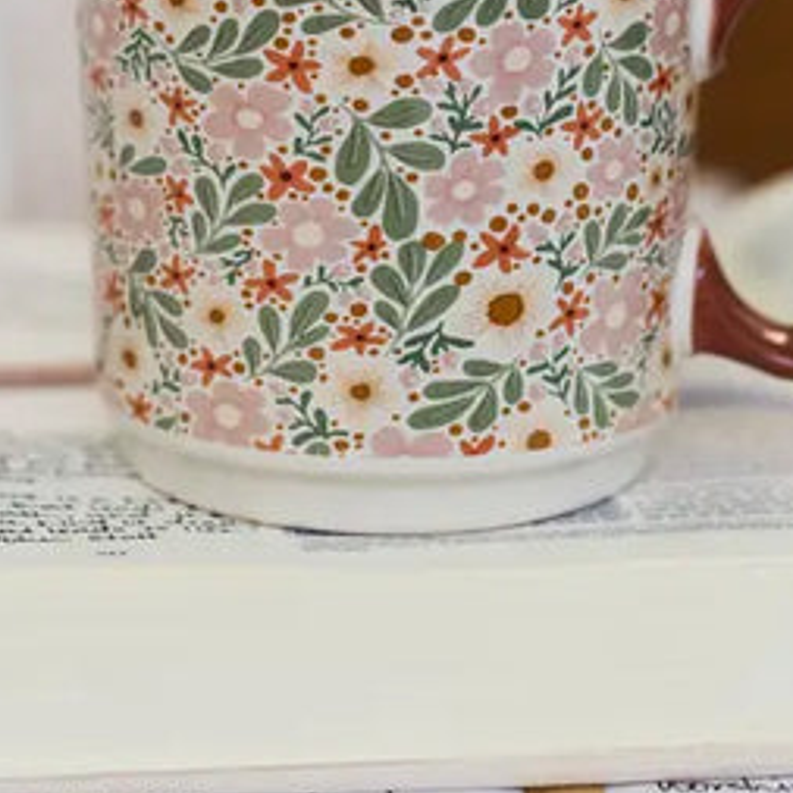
In this image, the depth of the mug base is roughly 447 mm.
The actual distance between the mug base near column 383, row 487 and the floral ceramic mug near column 427, row 164 is close to 47 mm.
Relative to the camera, the spot at pixel column 249, row 590 sits at a depth of 431 mm.
Between the spot at pixel column 286, row 493 and the spot at pixel column 691, row 255, the distance is 73 mm.
The distance between the lens and the floral ceramic mug is 432 mm.
Seen from the camera, the spot at pixel column 487, row 550 lies at a depth of 442 mm.
The spot at pixel column 249, row 590 and the spot at pixel column 487, row 550 sit about 35 mm from each other.
The estimated depth of the spot at pixel column 691, row 255 from the camera is 473 mm.
